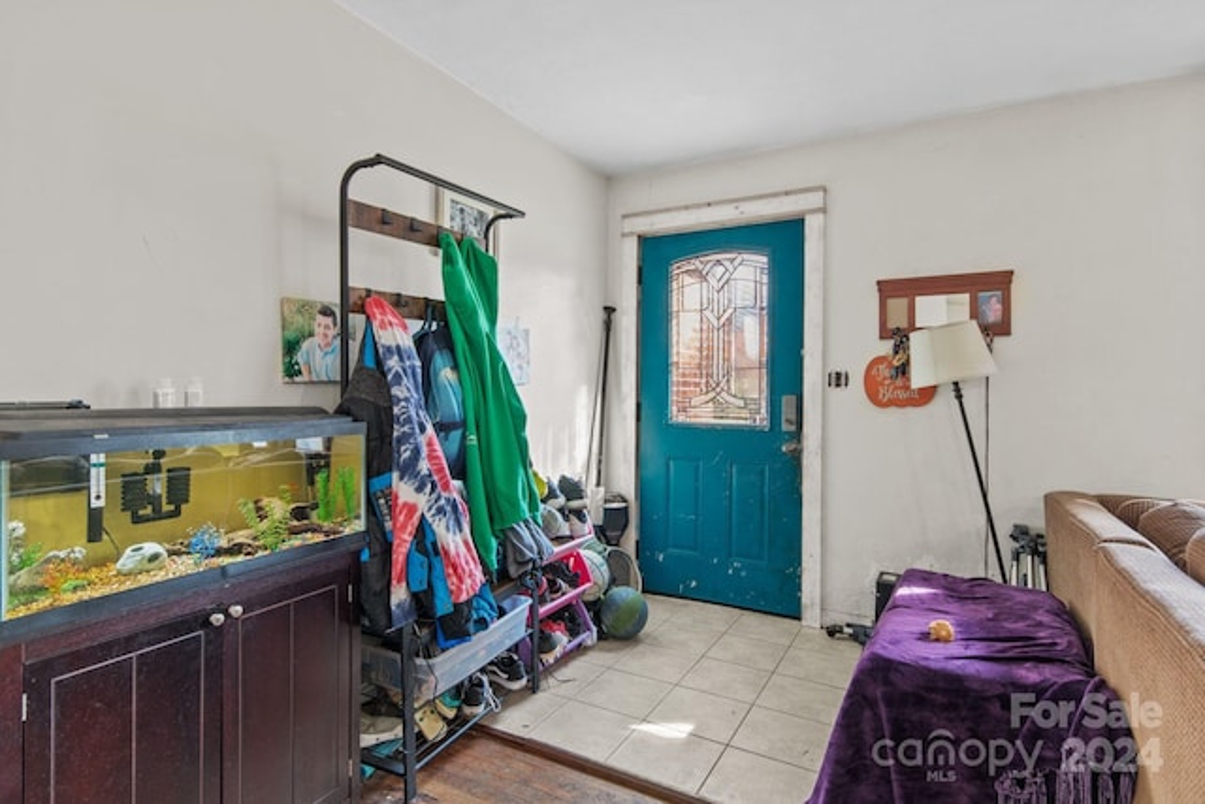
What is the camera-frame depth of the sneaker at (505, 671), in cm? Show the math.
Edges: (484, 671), (526, 671)
Real size parallel to the image plane ≈ 17.1 cm
Size in the image = 526 − 484 = 42 px
Focal length ≈ 630 px
Distance = focal length × real size / size in the image = 630 × 17.1 / 42 = 256.5 cm
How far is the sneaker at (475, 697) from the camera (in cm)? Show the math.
Edges: (477, 672), (477, 716)
Real size parallel to the image plane ≈ 16.6 cm
Size in the image = 716 − 672 = 44 px
Distance = focal length × real size / size in the image = 630 × 16.6 / 44 = 237.7 cm
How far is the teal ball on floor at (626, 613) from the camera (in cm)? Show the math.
Edges: (623, 585), (623, 640)
Real size parallel to the image plane ≈ 27.9 cm
Size in the image = 640 − 585 = 55 px
Distance = focal length × real size / size in the image = 630 × 27.9 / 55 = 319.6 cm
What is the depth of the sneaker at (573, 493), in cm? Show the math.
Edges: (565, 474), (580, 511)
Real size parallel to the image plane ≈ 20.6 cm
Size in the image = √((580 − 565)² + (511 − 474)²) = 40 px
Distance = focal length × real size / size in the image = 630 × 20.6 / 40 = 324.4 cm
